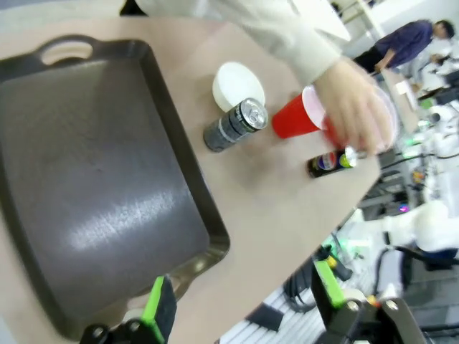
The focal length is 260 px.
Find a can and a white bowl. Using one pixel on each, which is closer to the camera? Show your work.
Can: at (247, 117), depth ≈ 36.3 cm
White bowl: at (234, 85), depth ≈ 45.7 cm
Depths: 36.3 < 45.7
Answer: can
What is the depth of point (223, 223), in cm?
39.3
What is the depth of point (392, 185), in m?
2.394
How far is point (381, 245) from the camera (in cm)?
84.3
